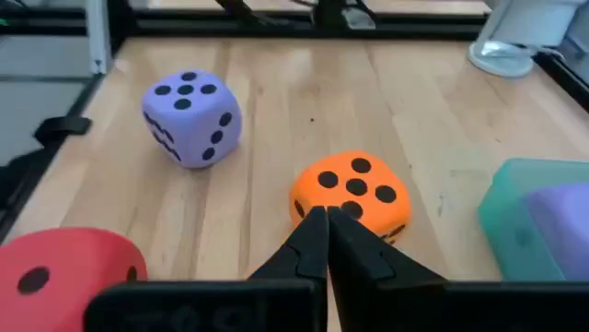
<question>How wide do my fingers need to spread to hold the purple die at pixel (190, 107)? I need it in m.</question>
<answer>0.095 metres.</answer>
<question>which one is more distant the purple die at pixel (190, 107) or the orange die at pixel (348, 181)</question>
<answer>The purple die.</answer>
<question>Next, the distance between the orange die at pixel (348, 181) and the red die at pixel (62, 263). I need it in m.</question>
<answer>0.202 metres.</answer>
